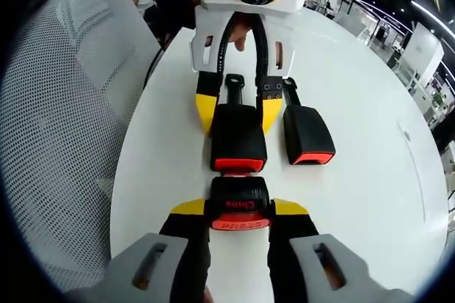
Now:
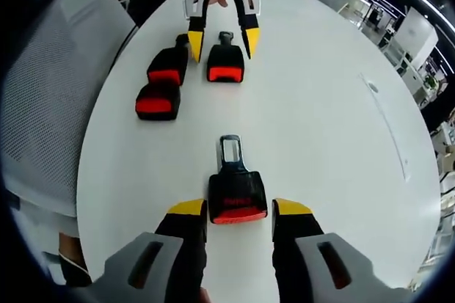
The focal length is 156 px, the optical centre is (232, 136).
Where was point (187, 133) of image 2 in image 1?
hidden
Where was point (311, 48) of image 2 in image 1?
[359, 95]
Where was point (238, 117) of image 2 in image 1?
[323, 208]
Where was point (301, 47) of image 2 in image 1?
[352, 96]
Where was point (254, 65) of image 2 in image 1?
hidden
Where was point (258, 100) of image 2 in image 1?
[337, 182]
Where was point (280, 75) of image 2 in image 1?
[348, 142]
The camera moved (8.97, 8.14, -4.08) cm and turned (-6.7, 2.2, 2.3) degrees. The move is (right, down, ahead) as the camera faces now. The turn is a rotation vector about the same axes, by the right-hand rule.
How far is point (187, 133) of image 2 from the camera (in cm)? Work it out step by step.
In image 1: hidden, so can't triangulate
Depth by eye ≈ 17.0 cm
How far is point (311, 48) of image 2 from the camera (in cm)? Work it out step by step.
In image 1: (359, 95)
Lens distortion: too large to triangulate
Depth by eye ≈ 30.9 cm
